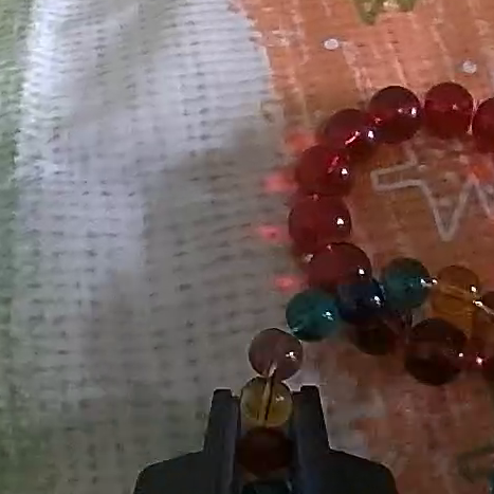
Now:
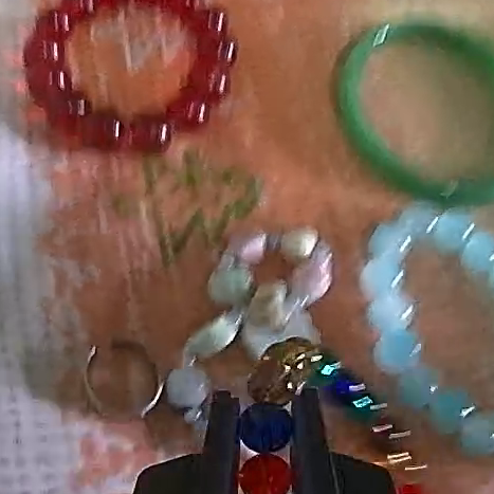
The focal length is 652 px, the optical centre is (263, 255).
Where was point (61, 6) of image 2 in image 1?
[324, 142]
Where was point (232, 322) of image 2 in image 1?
out of view
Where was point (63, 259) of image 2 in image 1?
out of view
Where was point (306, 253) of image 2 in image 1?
out of view
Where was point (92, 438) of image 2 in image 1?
out of view
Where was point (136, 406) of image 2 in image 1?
out of view
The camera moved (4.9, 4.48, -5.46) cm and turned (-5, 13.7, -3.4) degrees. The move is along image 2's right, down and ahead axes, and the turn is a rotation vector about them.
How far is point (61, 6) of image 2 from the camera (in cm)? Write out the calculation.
Same point in image 1: (324, 142)
Lens distortion: too large to triangulate
Depth ≈ 20.1 cm
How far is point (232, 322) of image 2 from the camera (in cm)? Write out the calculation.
Same point in image 1: out of view, so can't triangulate
Depth ≈ 16.4 cm
